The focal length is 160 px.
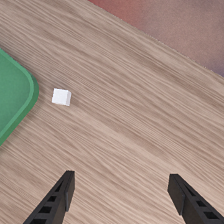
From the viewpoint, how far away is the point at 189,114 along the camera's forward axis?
1.020ft

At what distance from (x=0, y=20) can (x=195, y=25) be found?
1028 mm

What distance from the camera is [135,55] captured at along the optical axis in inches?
12.65

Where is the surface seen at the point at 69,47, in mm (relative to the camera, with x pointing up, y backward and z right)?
(132, -324, -87)

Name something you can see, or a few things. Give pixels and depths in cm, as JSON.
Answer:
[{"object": "block", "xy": [62, 97], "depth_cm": 29.0}]

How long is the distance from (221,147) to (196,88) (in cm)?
11.8

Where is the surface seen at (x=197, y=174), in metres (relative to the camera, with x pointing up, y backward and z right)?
(-0.115, -0.302, 0.157)

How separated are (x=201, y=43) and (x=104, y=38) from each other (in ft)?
2.875

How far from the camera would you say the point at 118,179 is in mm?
302

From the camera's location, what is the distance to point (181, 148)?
0.306 meters

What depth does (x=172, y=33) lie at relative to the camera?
974mm

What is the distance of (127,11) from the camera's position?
38.93 inches

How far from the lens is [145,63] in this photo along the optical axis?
32.0 centimetres

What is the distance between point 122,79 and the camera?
318 mm
